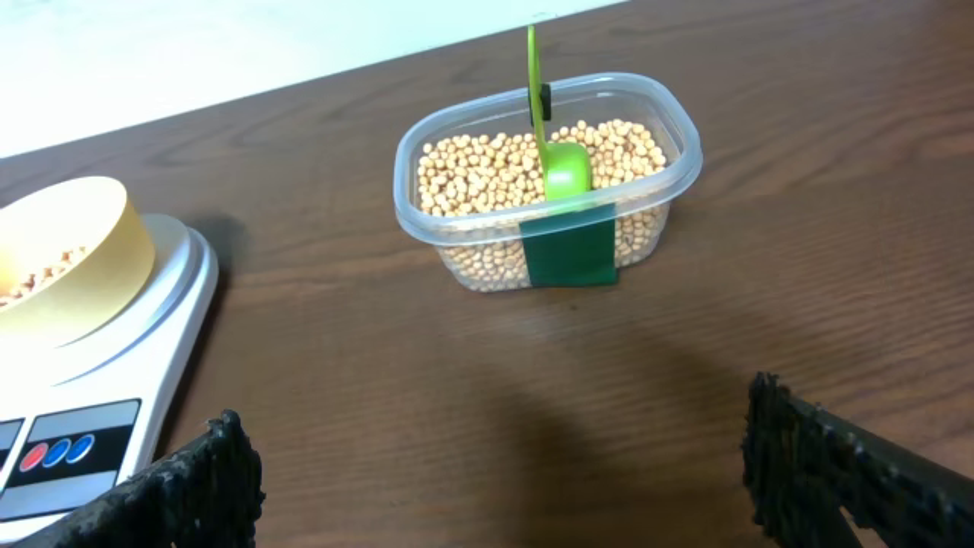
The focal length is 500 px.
**Measure the gap from the fingertips to the bowl at x=63, y=250. No need to be exact. Spell it out.**
Thirty-eight centimetres.

**How far ahead of the fingertips is the green scoop at x=562, y=152, measured along the gripper's pointing direction? No need to be exact. Spell it out.**
Twenty-one centimetres.

**distance left right from fingers to the green scoop at x=562, y=152? No need to be exact. Spell it out.**
Right: four centimetres.

**To line the tool tip up with the green scoop at x=562, y=152, do you move up or down in the image?**
Up.

